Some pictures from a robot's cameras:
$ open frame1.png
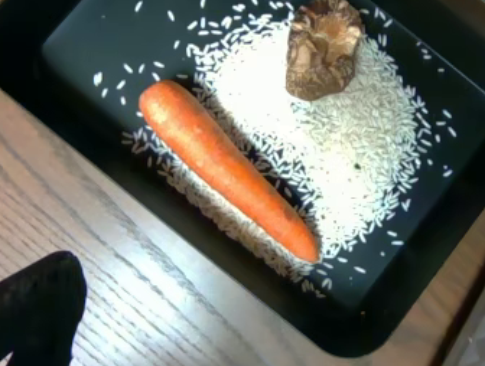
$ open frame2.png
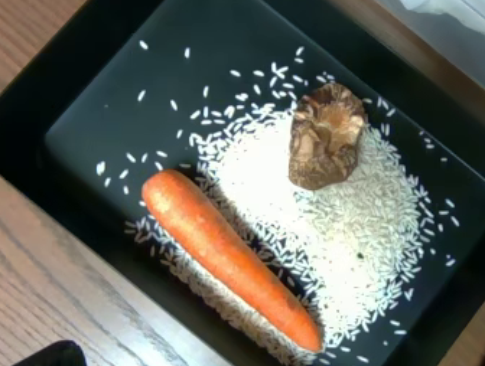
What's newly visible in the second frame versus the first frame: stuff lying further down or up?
up
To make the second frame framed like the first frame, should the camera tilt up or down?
down
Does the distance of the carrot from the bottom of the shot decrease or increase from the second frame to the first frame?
increase
